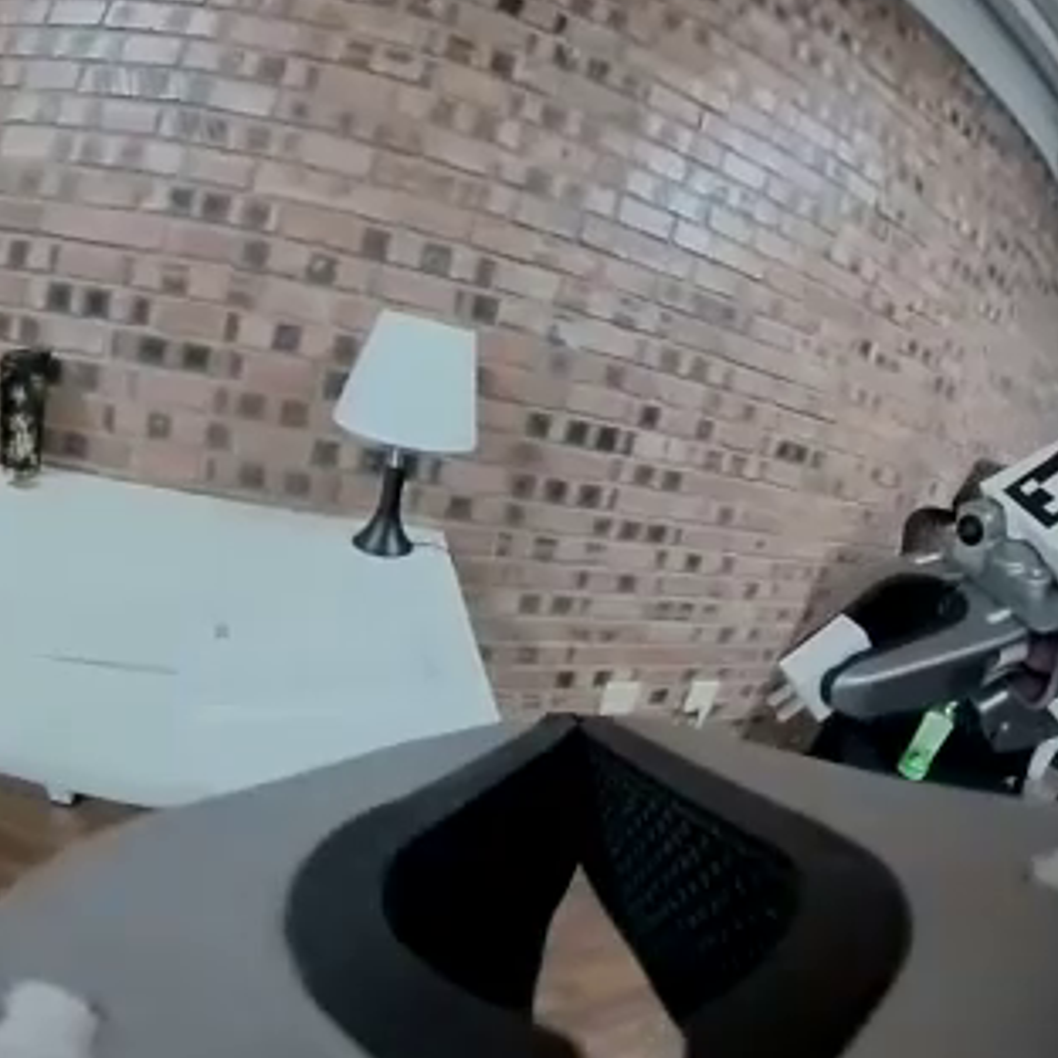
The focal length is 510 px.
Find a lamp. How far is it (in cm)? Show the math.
Position in the image: (412, 381)
Edges: (347, 432), (473, 432)
Span in pixels = 473 - 347 = 126 px
Real span: about 17.1 cm
Depth = focal length * real span / span in pixels = 510 * 17.1 / 126 = 69.2 cm
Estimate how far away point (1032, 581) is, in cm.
19.6
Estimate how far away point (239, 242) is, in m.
0.680
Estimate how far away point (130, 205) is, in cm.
60.1
